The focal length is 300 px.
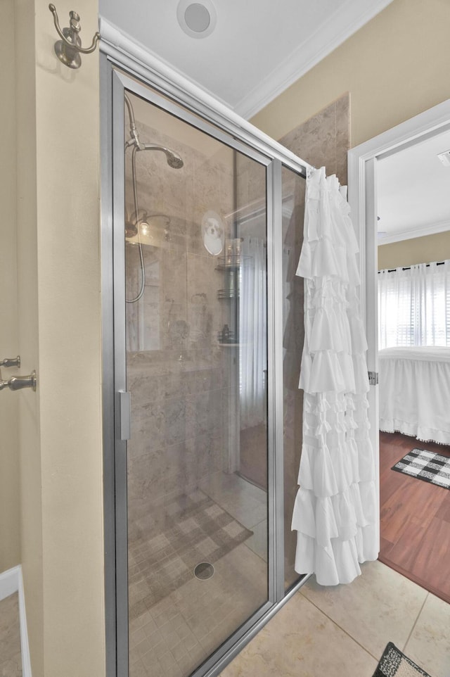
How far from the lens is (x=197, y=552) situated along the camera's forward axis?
1063mm

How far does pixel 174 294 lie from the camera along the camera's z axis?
101 centimetres

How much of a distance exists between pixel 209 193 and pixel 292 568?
5.50 ft

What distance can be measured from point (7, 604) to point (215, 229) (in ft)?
5.80

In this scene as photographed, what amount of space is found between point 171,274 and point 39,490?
70 cm

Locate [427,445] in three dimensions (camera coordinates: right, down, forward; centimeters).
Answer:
(196, 103, 293)

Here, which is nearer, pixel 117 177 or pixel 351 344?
pixel 117 177

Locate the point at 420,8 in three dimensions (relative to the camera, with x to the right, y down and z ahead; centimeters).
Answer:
(83, -140, 128)

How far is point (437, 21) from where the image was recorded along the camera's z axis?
1240mm

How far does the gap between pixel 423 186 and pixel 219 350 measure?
12.8ft

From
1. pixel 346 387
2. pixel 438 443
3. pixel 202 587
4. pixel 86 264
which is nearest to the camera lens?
pixel 86 264

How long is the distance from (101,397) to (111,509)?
316mm

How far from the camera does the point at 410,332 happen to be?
546cm

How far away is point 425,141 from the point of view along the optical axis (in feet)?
4.44

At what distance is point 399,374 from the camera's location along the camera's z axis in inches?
127

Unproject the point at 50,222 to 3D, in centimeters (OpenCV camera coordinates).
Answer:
(-41, -27, 70)

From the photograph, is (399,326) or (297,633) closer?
(297,633)

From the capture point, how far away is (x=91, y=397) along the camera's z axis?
0.77 metres

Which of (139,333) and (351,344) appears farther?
(351,344)

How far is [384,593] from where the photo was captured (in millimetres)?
1381

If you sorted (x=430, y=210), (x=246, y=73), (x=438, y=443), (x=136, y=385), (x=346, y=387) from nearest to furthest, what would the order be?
(x=136, y=385), (x=346, y=387), (x=246, y=73), (x=438, y=443), (x=430, y=210)

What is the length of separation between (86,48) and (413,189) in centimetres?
411

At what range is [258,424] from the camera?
1269 mm
